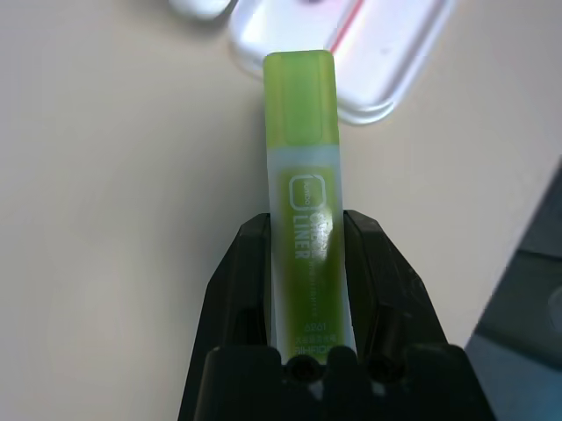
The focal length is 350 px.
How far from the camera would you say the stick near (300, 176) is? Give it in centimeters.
11.1 centimeters
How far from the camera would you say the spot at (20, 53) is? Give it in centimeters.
16.9 centimeters
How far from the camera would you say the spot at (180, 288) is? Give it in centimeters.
15.6 centimeters
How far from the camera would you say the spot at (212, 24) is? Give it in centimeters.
16.1 centimeters
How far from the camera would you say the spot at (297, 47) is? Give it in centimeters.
15.9 centimeters
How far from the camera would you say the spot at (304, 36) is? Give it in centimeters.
15.9 centimeters
